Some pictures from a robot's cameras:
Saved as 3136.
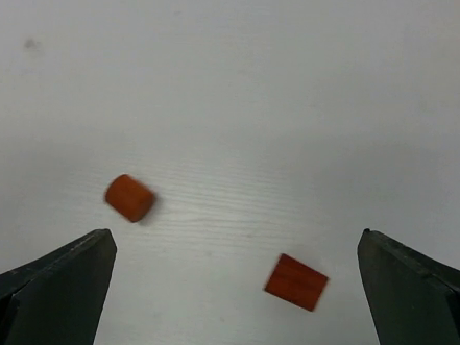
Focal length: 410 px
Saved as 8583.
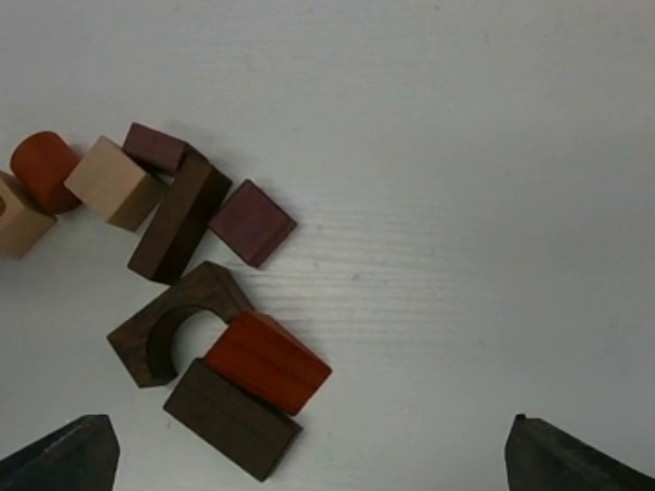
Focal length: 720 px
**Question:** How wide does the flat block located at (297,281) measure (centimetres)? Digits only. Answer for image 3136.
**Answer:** 2.9

